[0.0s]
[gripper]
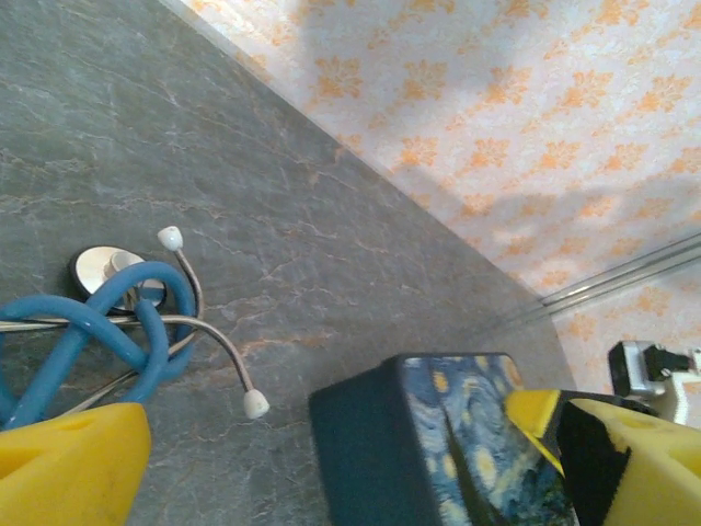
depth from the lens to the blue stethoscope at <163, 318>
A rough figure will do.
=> Approx. 8 inches.
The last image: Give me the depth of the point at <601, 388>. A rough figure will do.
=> Approx. 29 inches.
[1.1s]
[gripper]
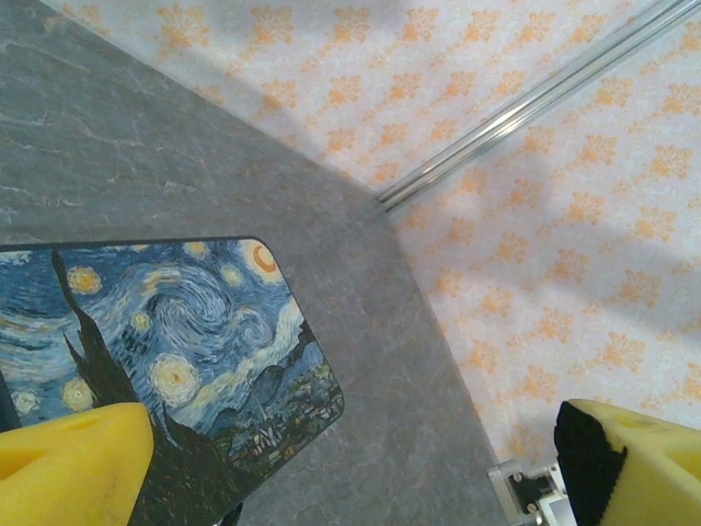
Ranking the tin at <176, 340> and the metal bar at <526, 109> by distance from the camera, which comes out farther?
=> The metal bar.
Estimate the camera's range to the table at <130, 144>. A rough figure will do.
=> Approx. 14 inches.
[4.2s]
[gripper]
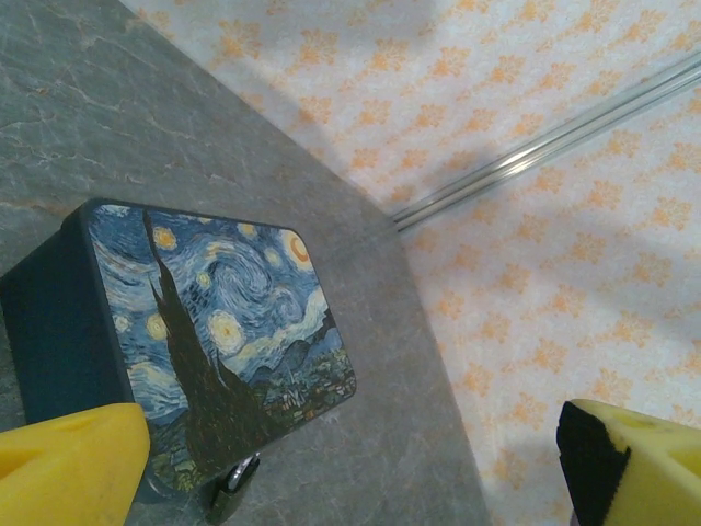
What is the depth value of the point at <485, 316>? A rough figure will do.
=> Approx. 30 inches.
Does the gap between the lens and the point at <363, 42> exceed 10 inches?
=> Yes.
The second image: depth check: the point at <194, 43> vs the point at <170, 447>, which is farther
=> The point at <194, 43>.
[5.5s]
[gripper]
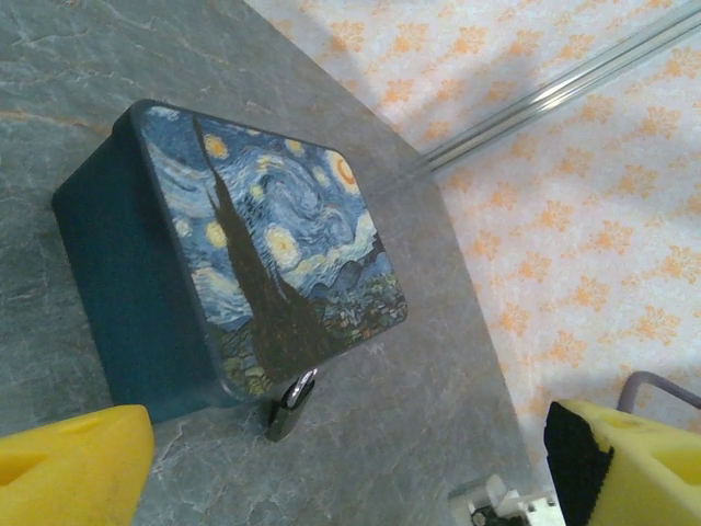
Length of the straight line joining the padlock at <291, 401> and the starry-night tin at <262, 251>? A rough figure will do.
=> Approx. 4 inches.
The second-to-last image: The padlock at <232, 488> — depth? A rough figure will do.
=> Approx. 9 inches.
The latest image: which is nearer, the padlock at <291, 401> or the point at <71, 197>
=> The point at <71, 197>.
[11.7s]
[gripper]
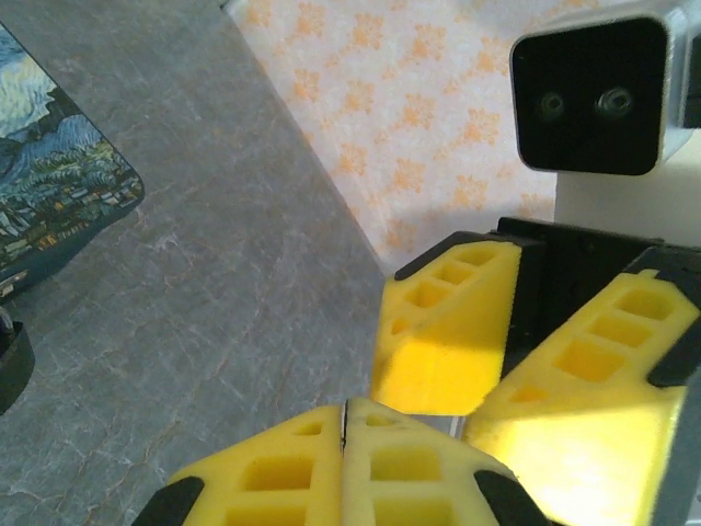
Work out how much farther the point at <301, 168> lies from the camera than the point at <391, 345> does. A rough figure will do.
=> Approx. 19 inches.
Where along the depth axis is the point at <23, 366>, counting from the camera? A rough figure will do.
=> Approx. 7 inches.
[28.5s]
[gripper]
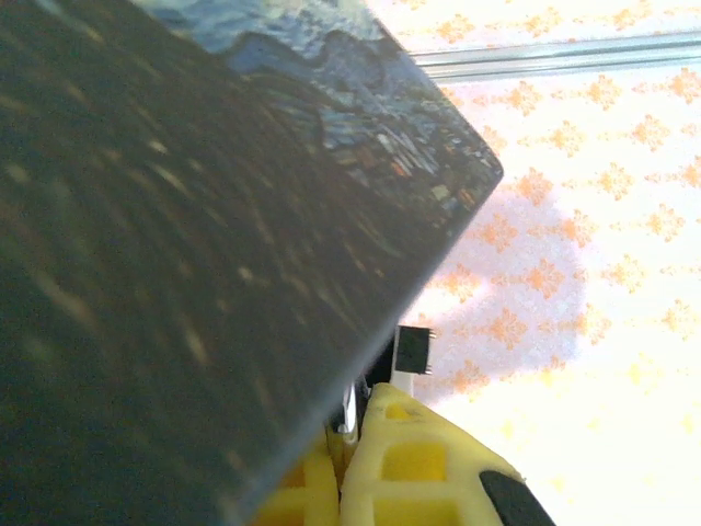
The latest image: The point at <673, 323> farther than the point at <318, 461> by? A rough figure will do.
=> Approx. 21 inches.
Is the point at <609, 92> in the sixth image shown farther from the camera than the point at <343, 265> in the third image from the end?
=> Yes.
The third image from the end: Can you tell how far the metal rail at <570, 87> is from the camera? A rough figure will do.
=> Approx. 28 inches.
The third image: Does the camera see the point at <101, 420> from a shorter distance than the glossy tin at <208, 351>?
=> Yes.
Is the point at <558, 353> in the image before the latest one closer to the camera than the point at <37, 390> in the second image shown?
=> Yes.
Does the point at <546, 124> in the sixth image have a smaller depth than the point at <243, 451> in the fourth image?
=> No.
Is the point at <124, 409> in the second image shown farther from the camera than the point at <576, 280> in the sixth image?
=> No.
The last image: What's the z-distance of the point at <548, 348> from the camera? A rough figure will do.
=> Approx. 24 inches.
